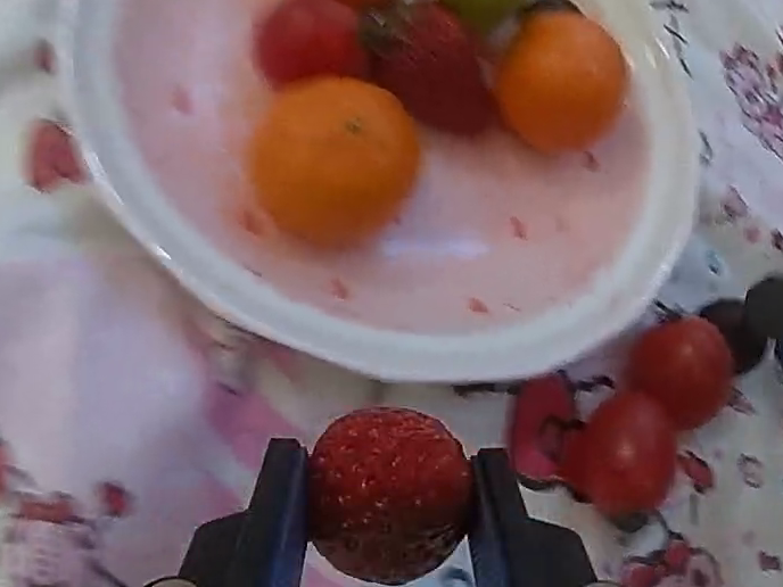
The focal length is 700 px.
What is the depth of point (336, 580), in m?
0.156
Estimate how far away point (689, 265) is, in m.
0.221
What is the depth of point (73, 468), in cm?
13.8
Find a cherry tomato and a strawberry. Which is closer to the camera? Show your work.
Cherry tomato: at (680, 362), depth ≈ 18.4 cm
Strawberry: at (389, 474), depth ≈ 11.3 cm
Depths: 11.3 < 18.4
Answer: strawberry
